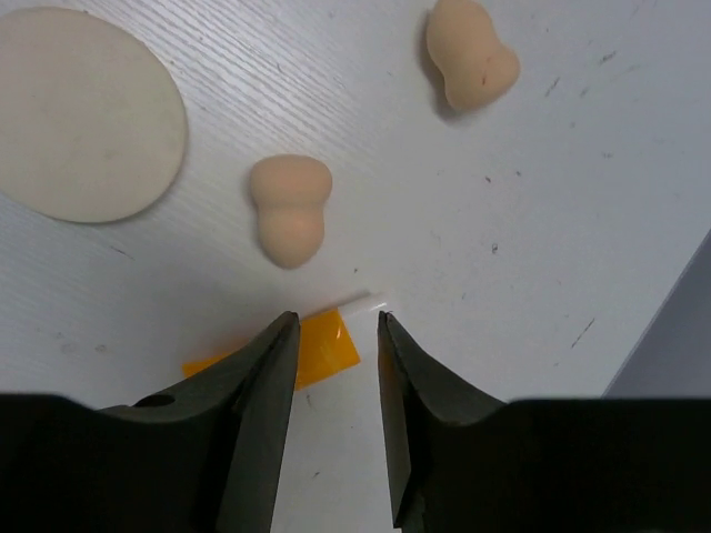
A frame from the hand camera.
closer to camera: pixel x=67, y=116 or the orange tube at pixel x=330, y=348? Checking pixel x=67, y=116 against the orange tube at pixel x=330, y=348, the one with less depth is pixel x=67, y=116.
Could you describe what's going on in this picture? A dark two-fingered gripper is over a pale, scuffed surface, with an orange object that has a white end between or beneath its fingers. Two peach-coloured, peanut-shaped pieces and a flat, cream-coloured round piece lie nearby.
Quick one: depth of pixel x=372, y=402? No need to be exact. Pixel x=372, y=402 lies at roughly 28 centimeters from the camera.
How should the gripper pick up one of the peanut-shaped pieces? Close the fingers gently across its narrow waist, where the shape pinches in, and lift it straight up.
Between pixel x=22, y=81 and pixel x=511, y=262, what's closest to the camera? Checking pixel x=22, y=81 against pixel x=511, y=262, the one with less depth is pixel x=22, y=81.
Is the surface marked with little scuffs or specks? Yes, there are small dark marks scattered across it.
Say the depth of pixel x=91, y=265. No need to be exact. The distance from the camera to pixel x=91, y=265 is 21 centimeters.
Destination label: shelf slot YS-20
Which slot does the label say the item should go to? The label says it should go to shelf slot YS-20.
